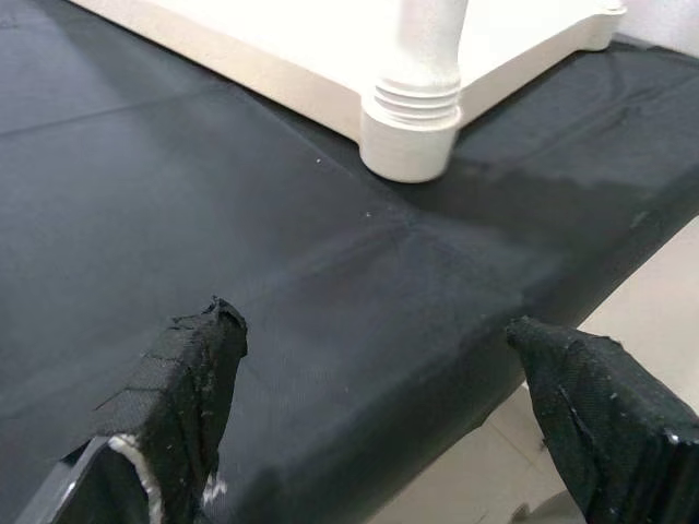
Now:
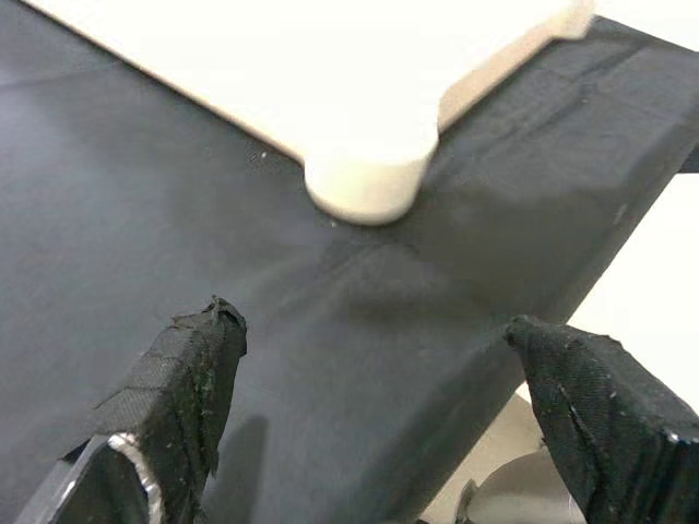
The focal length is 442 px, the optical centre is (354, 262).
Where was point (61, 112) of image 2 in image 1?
[169, 124]
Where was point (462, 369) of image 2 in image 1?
[468, 333]
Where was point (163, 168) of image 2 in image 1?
[241, 167]
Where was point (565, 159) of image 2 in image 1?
[593, 172]
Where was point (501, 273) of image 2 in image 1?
[515, 262]
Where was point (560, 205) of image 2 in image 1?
[581, 210]
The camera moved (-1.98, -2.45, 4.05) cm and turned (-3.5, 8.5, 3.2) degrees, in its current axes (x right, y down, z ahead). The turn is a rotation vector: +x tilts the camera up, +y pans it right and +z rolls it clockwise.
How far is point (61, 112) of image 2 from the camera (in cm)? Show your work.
Same point in image 1: (169, 124)
Lens distortion: small
Corrected for the turn = (169, 124) rotated by (3.5, -8.5, -3.2) degrees = (72, 95)
Parallax in y = 95 - 112 = -17 px
Pixels from centre = 95 - 262 = -167 px
Depth = (focal length * move down - pixels from centre * move ahead) / parallax = (442 * (-2.45) - (-167) * 4.05) / (-17) = (-1082.9 - (-676.35)) / (-17) = -406.55 / (-17) = 23.9 cm
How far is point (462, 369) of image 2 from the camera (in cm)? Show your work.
Same point in image 1: (468, 333)
Lens distortion: small
Corrected for the turn = (468, 333) rotated by (3.5, -8.5, -3.2) degrees = (402, 300)
Parallax in y = 300 - 369 = -69 px
Pixels from centre = 300 - 262 = 38 px
Depth = (focal length * move down - pixels from centre * move ahead) / parallax = (442 * (-2.45) - 38 * 4.05) / (-69) = (-1082.9 - 153.9) / (-69) = -1236.8 / (-69) = 17.9 cm
